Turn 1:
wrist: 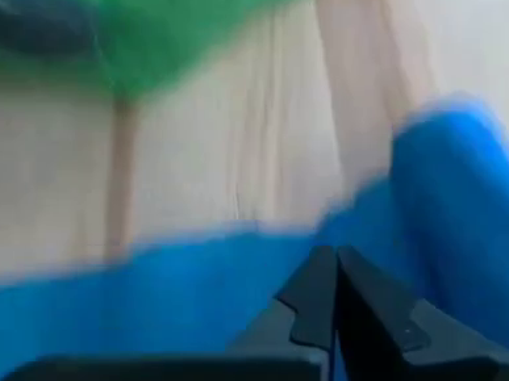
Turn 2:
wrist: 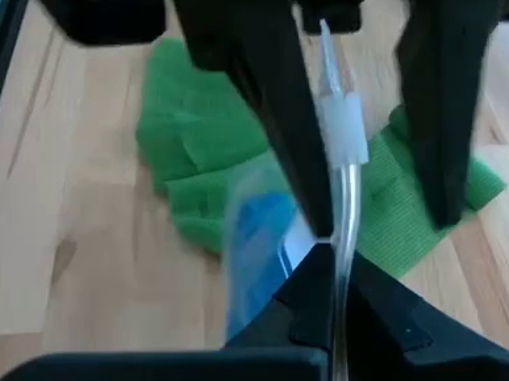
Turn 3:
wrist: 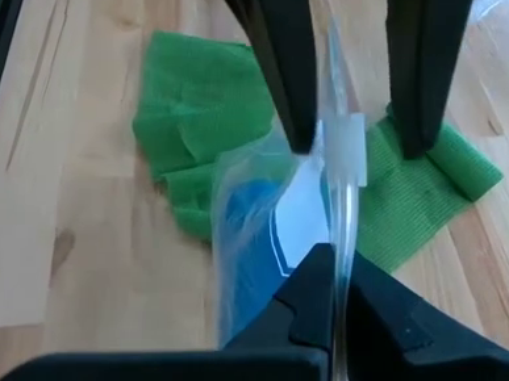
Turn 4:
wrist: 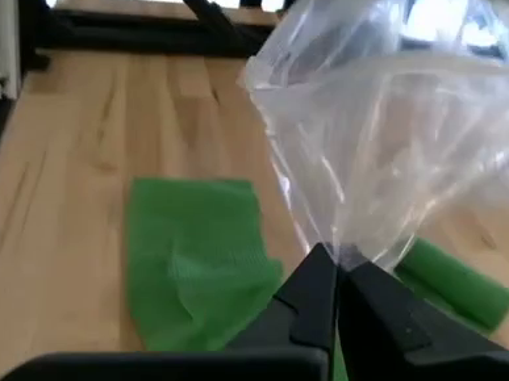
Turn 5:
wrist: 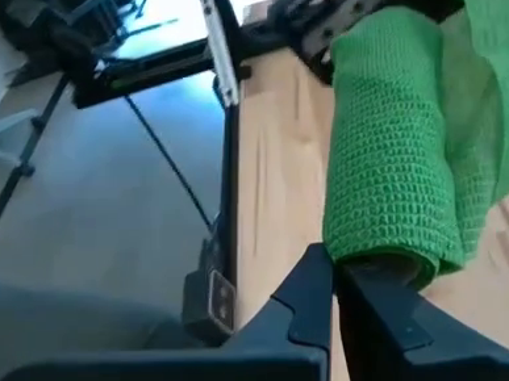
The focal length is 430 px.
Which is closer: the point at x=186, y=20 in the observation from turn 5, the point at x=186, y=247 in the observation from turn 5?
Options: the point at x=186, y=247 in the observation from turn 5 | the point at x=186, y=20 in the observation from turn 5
the point at x=186, y=247 in the observation from turn 5
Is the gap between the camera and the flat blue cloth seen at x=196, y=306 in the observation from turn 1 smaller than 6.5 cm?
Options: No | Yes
No
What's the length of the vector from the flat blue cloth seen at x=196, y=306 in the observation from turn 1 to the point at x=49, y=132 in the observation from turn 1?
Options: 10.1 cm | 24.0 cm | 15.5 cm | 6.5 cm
10.1 cm
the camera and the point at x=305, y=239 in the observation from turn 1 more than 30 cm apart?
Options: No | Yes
No
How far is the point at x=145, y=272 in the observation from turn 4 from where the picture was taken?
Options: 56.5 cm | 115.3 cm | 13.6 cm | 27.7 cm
27.7 cm
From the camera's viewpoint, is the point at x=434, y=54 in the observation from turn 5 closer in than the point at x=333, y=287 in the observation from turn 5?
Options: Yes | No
No
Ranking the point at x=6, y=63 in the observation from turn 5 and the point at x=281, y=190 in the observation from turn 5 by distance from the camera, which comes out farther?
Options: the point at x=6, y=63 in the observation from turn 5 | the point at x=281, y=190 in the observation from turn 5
the point at x=6, y=63 in the observation from turn 5
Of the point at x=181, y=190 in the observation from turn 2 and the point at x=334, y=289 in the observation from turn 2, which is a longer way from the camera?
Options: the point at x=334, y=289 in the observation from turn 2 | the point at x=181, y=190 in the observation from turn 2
the point at x=181, y=190 in the observation from turn 2
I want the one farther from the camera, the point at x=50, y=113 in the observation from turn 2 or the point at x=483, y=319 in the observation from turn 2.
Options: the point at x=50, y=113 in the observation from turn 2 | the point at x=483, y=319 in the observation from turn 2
the point at x=50, y=113 in the observation from turn 2
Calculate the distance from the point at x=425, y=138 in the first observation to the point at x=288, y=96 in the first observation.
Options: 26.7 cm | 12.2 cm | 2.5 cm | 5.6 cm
5.6 cm
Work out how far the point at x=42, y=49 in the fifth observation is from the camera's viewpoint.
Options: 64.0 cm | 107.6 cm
64.0 cm
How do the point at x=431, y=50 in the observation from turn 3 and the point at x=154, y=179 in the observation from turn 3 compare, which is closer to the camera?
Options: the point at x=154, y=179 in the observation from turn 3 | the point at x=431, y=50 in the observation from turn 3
the point at x=431, y=50 in the observation from turn 3
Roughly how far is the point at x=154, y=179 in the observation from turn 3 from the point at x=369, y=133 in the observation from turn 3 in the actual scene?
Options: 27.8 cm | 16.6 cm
16.6 cm
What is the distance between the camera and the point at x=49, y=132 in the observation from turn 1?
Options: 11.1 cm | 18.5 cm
18.5 cm
